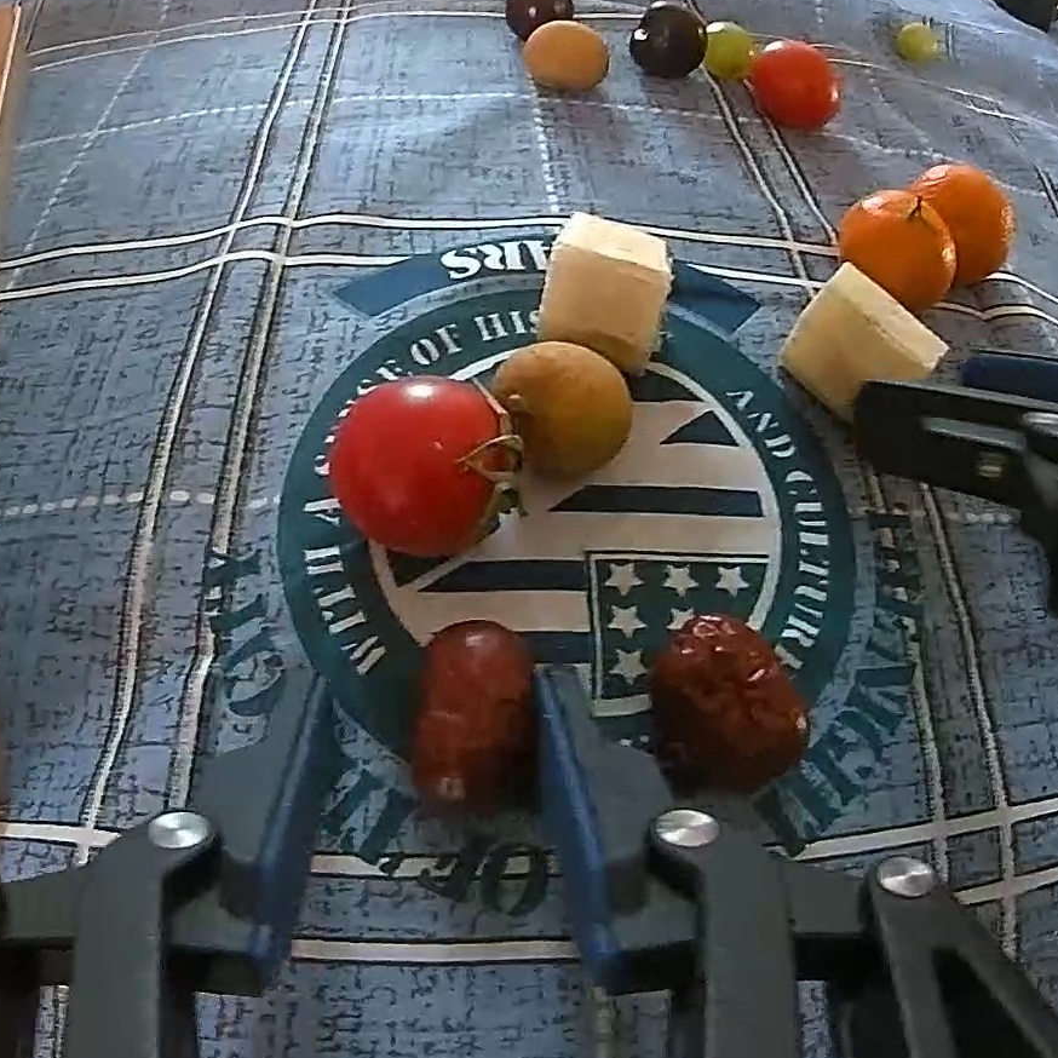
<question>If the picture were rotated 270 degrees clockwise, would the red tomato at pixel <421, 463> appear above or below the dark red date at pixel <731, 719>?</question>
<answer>below</answer>
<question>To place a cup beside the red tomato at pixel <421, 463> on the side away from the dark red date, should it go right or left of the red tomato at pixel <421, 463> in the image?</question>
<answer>left</answer>
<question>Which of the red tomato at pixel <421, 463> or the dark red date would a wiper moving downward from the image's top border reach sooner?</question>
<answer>the red tomato</answer>
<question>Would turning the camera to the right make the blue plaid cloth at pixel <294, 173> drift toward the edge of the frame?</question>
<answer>yes</answer>
